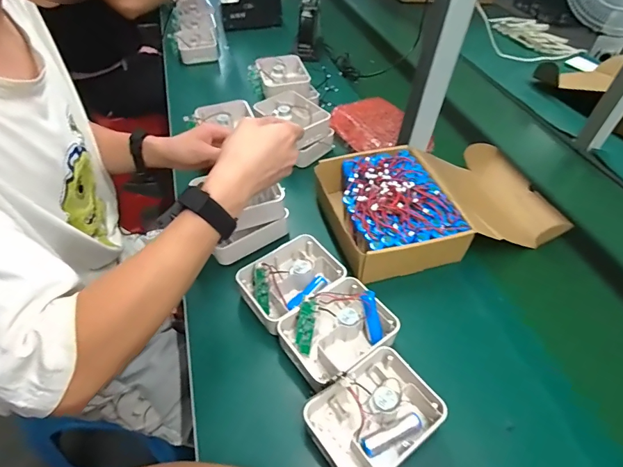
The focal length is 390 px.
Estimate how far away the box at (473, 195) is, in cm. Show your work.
Opposite edges: (341, 251), (553, 206)
Physical size ~ 36.2 cm
Size in the image = sqrt((553 - 341)**2 + (251 - 206)**2) = 217 px
Depth = focal length * physical size / size in the image = 390 * 36.2 / 217 = 65.1 cm
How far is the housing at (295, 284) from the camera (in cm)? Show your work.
Opposite edges: (250, 309), (323, 247)
Physical size ~ 13.4 cm
Size in the image = sqrt((323 - 250)**2 + (309 - 247)**2) = 96 px
Depth = focal length * physical size / size in the image = 390 * 13.4 / 96 = 54.4 cm
